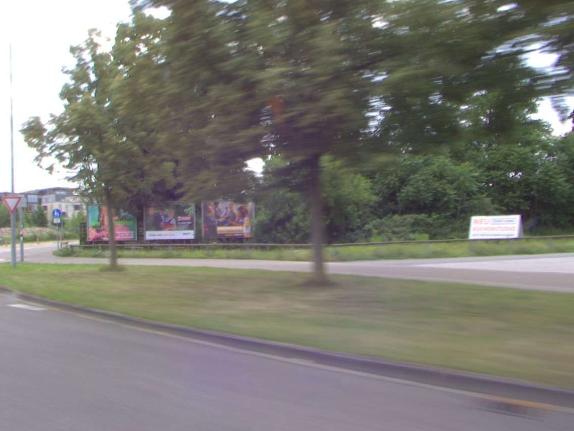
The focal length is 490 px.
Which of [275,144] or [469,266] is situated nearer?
[275,144]

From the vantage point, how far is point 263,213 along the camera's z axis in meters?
30.7

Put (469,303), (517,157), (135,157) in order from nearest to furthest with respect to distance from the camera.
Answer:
(469,303)
(135,157)
(517,157)

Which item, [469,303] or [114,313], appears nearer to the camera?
[114,313]

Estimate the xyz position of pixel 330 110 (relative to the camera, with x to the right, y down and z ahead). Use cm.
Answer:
(76, -179, 889)

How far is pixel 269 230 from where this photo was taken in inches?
1276

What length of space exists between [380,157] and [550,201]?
119ft

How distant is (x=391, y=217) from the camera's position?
38991mm

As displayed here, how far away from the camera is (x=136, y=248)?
33518 millimetres

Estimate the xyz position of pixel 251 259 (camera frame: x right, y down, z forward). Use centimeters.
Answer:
(-170, 200, 2320)

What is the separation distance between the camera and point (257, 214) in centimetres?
3493

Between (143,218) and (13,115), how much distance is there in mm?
18030

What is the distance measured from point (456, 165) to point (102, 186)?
3218 centimetres

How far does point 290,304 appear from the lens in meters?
10.4

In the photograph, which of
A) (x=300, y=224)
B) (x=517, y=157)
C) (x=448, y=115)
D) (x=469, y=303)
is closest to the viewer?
(x=469, y=303)

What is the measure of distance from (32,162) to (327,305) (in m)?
13.5

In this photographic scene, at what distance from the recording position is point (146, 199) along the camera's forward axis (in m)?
34.9

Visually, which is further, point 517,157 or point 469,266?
point 517,157

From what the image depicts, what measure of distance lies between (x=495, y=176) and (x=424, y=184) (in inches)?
319

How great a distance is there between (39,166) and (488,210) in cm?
3044

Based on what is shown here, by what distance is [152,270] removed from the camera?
1834 centimetres

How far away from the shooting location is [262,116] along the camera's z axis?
381 inches

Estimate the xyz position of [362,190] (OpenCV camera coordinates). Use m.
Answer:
(5.12, -1.68, 34.23)
